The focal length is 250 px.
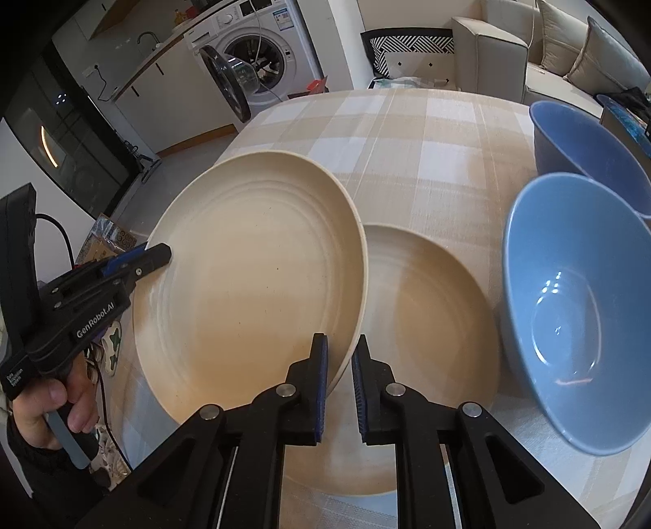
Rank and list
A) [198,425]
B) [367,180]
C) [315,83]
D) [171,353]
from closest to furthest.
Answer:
1. [198,425]
2. [171,353]
3. [367,180]
4. [315,83]

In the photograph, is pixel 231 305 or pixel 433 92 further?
pixel 433 92

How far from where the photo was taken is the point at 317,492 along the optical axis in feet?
0.446

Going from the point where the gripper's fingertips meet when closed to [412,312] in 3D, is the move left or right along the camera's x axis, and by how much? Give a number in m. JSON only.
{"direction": "right", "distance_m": 0.054}

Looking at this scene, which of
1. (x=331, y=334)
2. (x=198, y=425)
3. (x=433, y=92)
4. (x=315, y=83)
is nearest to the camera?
(x=198, y=425)

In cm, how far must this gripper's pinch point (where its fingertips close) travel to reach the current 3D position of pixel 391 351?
5.5

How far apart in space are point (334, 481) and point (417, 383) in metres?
0.088

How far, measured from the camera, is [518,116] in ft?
0.835

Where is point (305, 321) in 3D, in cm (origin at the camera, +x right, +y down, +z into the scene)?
(-1.8, 2.4, 14.7)

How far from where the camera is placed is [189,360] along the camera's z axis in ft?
0.517

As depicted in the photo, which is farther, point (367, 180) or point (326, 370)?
point (367, 180)

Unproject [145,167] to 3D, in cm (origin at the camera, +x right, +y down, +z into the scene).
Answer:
(-174.8, -103.1, 159.2)

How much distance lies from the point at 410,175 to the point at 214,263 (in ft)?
0.688

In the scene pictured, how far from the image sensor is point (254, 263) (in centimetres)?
16.8

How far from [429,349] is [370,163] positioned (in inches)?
8.29

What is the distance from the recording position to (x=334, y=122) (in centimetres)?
32.5

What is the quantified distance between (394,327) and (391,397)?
0.102 m

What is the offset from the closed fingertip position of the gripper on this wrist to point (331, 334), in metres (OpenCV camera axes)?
(-0.004, -0.007, 0.008)

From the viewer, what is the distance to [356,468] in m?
0.132

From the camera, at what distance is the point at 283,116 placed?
1.257ft

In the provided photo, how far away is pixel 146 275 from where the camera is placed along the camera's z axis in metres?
0.153

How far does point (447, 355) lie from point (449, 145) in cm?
24.6

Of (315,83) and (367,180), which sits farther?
(315,83)

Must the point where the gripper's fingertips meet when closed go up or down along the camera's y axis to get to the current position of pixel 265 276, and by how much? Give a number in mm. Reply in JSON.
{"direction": "up", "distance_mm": 39}

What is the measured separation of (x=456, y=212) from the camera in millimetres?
209

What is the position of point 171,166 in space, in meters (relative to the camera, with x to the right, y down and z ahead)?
(-1.339, -0.923, 1.531)

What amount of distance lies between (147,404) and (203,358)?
15.3 cm
